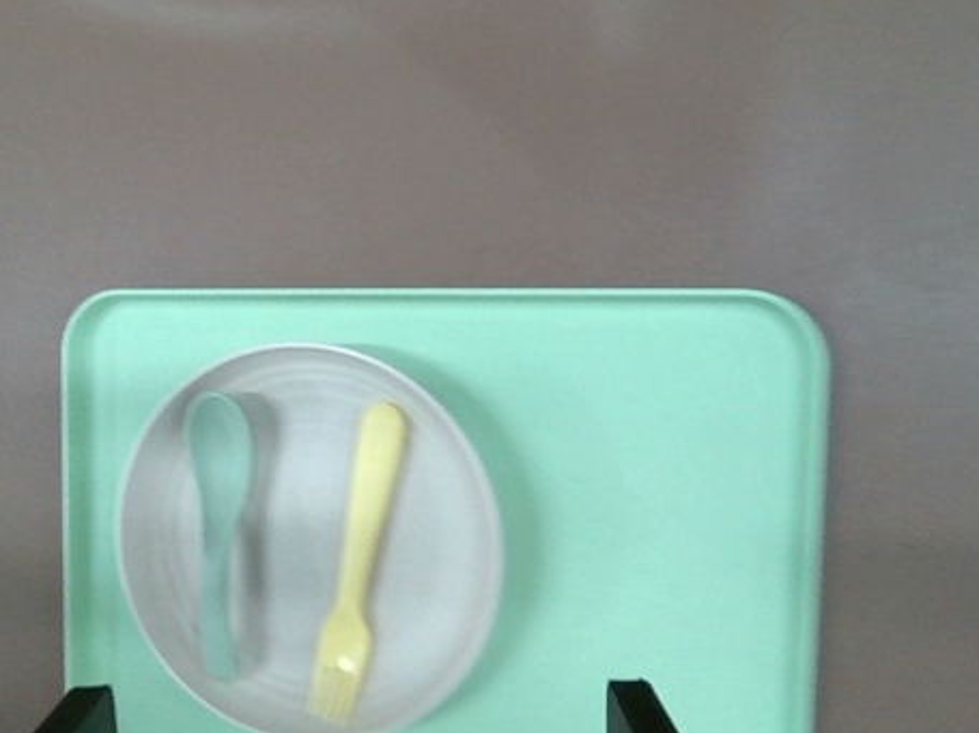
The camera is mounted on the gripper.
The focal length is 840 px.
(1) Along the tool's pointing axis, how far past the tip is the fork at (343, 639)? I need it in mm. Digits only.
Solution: 242
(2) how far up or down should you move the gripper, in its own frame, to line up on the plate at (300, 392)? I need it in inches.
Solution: up: 1.2
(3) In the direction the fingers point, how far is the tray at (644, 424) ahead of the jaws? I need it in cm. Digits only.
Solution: 22.4
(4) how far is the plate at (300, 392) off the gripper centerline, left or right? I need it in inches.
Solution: left: 1.8
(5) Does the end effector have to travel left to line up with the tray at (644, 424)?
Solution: No.
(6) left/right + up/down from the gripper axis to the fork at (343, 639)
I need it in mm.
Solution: left: 24, then down: 91
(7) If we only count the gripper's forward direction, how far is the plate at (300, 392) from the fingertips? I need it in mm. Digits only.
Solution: 261
